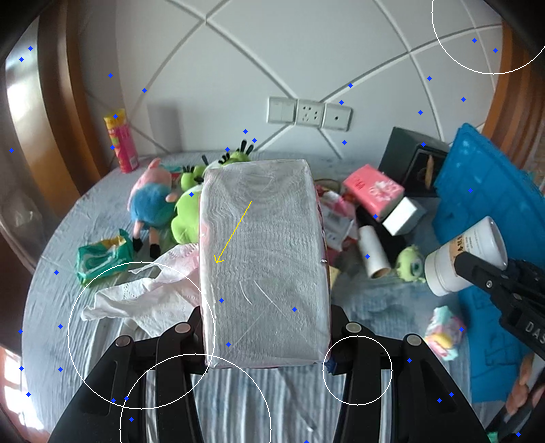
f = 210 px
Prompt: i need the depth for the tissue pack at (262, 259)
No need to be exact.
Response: 78 millimetres

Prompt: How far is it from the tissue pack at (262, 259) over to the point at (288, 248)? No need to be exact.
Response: 11 millimetres

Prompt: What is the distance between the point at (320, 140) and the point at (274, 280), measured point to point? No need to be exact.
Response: 646 millimetres

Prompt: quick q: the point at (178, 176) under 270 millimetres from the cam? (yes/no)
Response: no

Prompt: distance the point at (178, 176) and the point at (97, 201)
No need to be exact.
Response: 272 millimetres

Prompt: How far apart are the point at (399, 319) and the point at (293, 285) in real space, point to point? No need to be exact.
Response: 347 millimetres

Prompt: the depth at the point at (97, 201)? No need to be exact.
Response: 457 millimetres

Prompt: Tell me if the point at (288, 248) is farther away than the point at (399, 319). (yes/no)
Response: no

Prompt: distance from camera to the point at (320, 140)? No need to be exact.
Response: 617 millimetres

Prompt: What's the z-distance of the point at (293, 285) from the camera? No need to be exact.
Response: 76 millimetres

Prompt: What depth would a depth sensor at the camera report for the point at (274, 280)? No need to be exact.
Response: 76 millimetres

